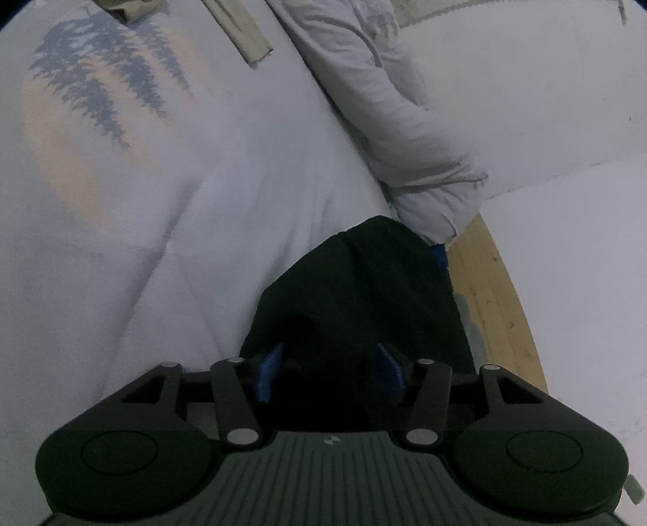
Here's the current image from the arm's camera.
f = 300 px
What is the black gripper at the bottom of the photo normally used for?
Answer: It is normally used for grasping and holding objects so they can be picked up or moved.
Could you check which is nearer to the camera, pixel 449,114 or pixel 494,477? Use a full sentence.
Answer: Out of pixel 449,114 and pixel 494,477, closest to the camera is pixel 494,477.
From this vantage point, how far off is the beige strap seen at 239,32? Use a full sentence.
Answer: By my estimate, the beige strap seen at 239,32 is 21.3 cm from the camera.
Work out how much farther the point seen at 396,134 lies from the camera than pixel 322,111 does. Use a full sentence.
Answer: From the camera, the point seen at 396,134 is more distant than pixel 322,111 by 16.6 cm.
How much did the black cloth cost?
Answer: Can't tell from the photo.
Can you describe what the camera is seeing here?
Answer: A black gripper at the bottom of the view is at a dark, crumpled piece of fabric near the edge of a pale surface that looks like bedding. The pale fabric has a faded print of dark, feathery shapes and soft orange patches, and a puffy light-coloured bundle lies above the dark fabric. On the right are a strip of light wood and plain white surfaces.
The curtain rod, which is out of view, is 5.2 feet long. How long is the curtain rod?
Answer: The curtain rod is 5.2 feet long.
